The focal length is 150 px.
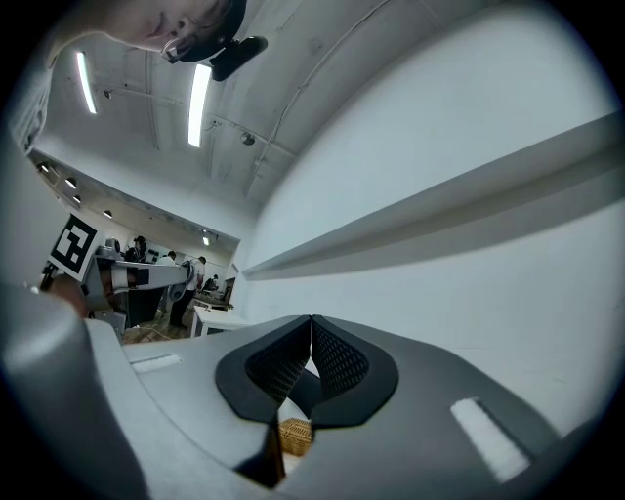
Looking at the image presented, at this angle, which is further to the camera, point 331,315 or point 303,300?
point 303,300

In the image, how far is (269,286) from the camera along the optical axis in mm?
1535

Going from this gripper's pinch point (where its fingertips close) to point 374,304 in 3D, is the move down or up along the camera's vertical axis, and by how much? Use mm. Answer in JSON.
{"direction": "down", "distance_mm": 185}

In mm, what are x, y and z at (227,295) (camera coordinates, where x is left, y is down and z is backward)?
(2739, 1596, -4091)

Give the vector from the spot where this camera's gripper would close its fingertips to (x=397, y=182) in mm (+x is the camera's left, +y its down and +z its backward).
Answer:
(-288, -264, -328)

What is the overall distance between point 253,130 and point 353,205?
221.8 centimetres

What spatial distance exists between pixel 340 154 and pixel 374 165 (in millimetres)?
393

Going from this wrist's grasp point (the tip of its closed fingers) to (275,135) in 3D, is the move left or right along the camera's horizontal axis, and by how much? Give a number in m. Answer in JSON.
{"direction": "left", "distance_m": 0.497}

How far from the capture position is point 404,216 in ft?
1.563

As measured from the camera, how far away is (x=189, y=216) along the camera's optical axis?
227.7 cm

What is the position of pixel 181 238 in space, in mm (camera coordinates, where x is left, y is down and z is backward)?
(5646, -249, -4981)

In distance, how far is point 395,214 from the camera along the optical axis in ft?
1.566

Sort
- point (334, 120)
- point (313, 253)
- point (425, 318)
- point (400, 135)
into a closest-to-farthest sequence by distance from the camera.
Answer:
point (425, 318)
point (400, 135)
point (313, 253)
point (334, 120)

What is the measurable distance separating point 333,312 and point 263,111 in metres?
2.421

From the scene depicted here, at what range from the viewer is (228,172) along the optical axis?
258.1 cm

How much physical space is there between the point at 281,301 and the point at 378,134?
4.357ft

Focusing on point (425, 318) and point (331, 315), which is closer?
point (425, 318)

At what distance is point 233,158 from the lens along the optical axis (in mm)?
2263

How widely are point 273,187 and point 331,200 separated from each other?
2.150m

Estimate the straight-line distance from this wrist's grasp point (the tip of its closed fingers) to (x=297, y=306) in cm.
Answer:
95.4

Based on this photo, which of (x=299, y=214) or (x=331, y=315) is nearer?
(x=331, y=315)

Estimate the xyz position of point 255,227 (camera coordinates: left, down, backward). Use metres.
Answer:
(1.186, -0.355, -2.828)

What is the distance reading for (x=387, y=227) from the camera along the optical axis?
56.0 cm

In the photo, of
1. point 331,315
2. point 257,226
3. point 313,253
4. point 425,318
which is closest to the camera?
point 425,318

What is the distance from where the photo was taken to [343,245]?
797mm

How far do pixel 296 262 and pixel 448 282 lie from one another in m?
1.017

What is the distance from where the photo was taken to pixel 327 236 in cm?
72.2
